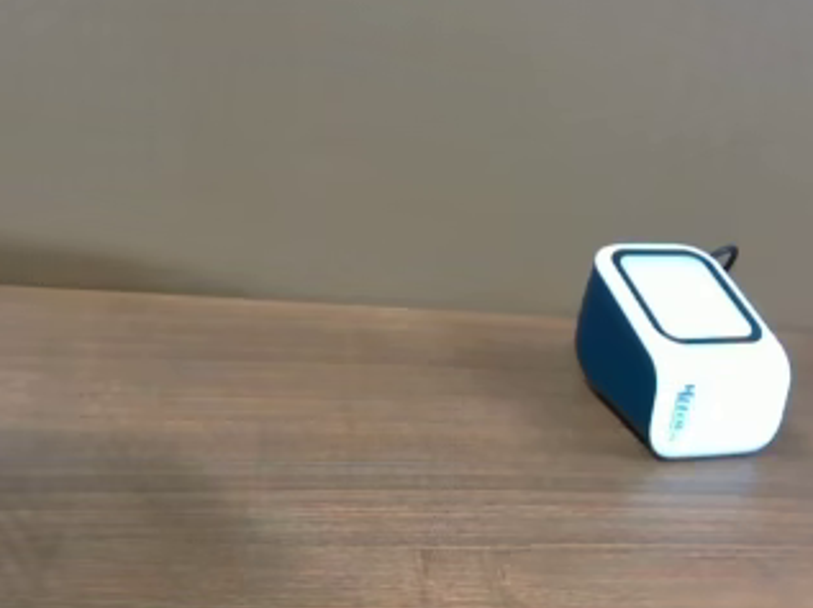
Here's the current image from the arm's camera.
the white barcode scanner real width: 0.118 m
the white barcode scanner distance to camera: 0.459 m
